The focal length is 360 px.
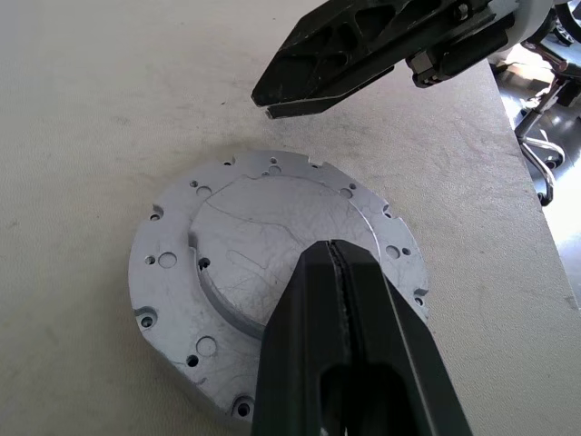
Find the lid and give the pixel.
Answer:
[273, 301]

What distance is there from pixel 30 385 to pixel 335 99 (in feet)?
0.475

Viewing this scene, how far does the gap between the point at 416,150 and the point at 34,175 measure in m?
0.212

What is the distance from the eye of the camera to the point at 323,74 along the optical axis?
0.414 ft

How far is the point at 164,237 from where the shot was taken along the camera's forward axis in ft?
0.355

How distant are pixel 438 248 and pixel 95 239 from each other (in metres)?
0.161

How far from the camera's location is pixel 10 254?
137 mm

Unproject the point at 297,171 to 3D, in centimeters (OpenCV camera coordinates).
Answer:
(0.2, -1.8, 13.5)

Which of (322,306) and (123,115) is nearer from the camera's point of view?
(322,306)

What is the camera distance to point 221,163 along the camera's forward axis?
132 millimetres

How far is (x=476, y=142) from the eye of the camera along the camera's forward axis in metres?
0.253

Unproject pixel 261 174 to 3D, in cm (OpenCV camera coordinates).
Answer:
(-1.0, -1.6, 13.0)

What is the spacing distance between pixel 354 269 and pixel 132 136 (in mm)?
156

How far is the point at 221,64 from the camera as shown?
240mm

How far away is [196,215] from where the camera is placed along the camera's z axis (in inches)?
4.41

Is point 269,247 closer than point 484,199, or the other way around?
point 269,247

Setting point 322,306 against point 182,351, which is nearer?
point 322,306

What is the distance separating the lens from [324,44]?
121mm
